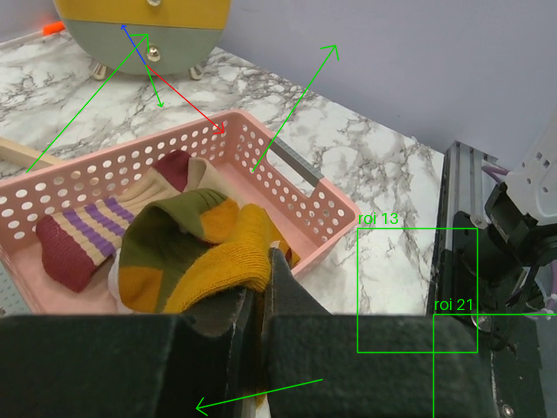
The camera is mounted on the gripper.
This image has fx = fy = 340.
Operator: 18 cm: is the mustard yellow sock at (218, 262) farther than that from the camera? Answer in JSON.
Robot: {"value": false}
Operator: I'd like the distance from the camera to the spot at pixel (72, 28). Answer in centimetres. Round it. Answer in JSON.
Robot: {"value_cm": 44}
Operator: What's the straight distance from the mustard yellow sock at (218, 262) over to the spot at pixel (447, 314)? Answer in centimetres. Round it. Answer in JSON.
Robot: {"value_cm": 39}
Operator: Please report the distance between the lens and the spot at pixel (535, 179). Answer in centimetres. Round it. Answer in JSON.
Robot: {"value_cm": 33}
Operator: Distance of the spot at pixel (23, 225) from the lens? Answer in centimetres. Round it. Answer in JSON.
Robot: {"value_cm": 30}
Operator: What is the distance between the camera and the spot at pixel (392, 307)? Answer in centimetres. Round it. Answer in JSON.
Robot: {"value_cm": 40}
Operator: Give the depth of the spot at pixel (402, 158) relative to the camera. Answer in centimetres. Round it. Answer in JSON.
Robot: {"value_cm": 61}
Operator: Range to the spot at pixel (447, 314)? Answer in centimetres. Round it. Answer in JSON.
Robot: {"value_cm": 40}
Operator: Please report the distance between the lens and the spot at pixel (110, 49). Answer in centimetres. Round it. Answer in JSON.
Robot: {"value_cm": 48}
